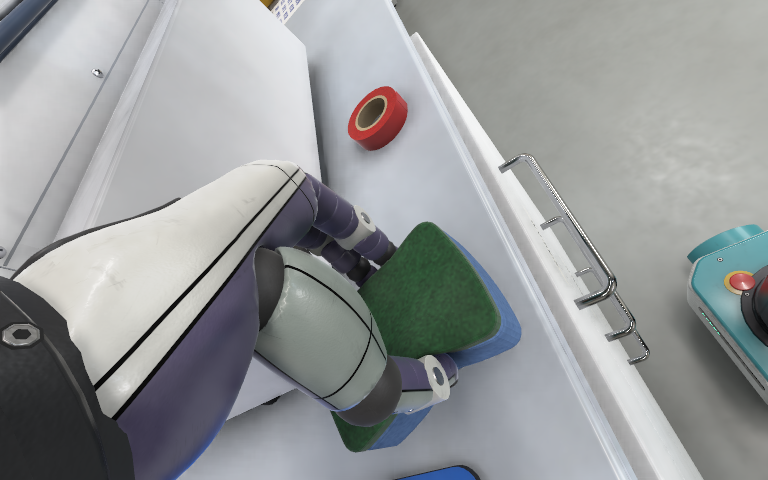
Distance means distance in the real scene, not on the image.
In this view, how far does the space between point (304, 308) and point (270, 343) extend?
1.1cm

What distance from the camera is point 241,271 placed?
0.234 feet

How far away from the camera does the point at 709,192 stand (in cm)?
90.4

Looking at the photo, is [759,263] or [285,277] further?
[759,263]

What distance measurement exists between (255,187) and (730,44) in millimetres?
1489

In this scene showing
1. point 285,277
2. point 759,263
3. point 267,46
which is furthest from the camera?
point 759,263

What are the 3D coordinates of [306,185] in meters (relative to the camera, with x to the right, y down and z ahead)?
(-0.027, -0.019, 0.121)

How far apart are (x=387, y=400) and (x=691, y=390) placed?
102.5cm

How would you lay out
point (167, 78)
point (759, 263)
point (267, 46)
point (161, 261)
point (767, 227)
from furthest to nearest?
point (767, 227), point (759, 263), point (267, 46), point (167, 78), point (161, 261)

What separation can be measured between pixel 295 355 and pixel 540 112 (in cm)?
147.2

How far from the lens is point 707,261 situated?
684 millimetres

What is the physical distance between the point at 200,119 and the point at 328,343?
228 millimetres

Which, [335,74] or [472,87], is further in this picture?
[472,87]

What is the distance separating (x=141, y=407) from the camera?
0.049m

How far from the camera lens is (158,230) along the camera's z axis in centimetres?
6.5

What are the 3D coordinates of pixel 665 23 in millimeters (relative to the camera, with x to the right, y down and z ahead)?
(934, -718, 1147)

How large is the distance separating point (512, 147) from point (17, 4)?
133.7 centimetres

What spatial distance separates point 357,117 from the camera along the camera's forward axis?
35.4cm

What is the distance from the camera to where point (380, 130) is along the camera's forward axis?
324mm

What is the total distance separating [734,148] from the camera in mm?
906

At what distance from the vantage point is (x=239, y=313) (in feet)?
0.218

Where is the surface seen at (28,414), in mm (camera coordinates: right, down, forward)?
(-39, 19, 38)

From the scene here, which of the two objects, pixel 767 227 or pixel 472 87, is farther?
pixel 472 87
